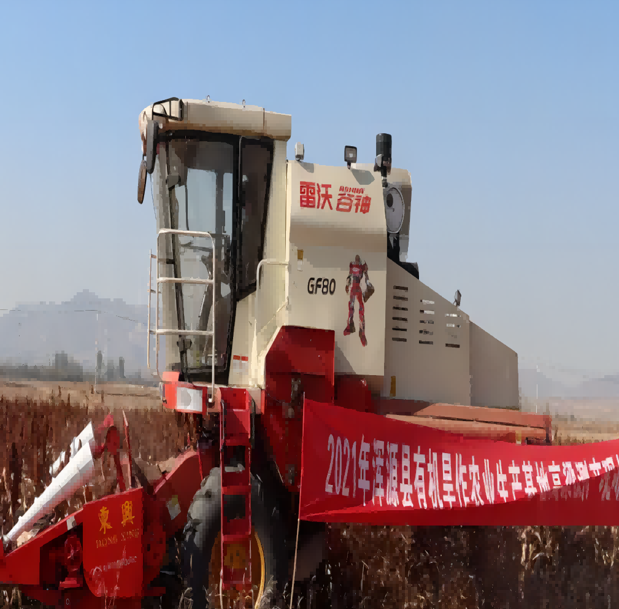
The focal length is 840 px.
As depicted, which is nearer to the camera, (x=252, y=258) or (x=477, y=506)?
(x=477, y=506)

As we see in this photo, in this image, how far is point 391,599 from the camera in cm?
649

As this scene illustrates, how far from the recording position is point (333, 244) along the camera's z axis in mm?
6119

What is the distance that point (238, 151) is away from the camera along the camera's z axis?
21.2ft

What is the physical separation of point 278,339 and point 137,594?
1.89 metres

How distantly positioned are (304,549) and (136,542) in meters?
1.28

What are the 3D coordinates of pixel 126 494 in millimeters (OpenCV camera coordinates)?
(-1176, 1217, 5401)

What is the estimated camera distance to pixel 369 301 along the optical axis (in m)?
6.19

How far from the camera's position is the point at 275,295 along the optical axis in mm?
6205

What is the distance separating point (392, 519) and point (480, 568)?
2533 mm

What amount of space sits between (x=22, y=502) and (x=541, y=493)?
13.8 feet

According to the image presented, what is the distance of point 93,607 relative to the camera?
17.6 feet

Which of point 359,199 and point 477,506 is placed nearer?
point 477,506

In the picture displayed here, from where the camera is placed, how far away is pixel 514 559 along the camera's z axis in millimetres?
7492

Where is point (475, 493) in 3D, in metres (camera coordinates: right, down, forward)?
(1.02, 1.17, 5.22)

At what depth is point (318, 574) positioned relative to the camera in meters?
6.48

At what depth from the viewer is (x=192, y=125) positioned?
20.8ft

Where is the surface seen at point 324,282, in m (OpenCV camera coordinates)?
(0.11, -0.16, 6.07)

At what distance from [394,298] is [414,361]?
0.52 metres

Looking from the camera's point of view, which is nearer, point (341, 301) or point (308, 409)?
point (308, 409)

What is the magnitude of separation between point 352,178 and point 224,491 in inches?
96.2
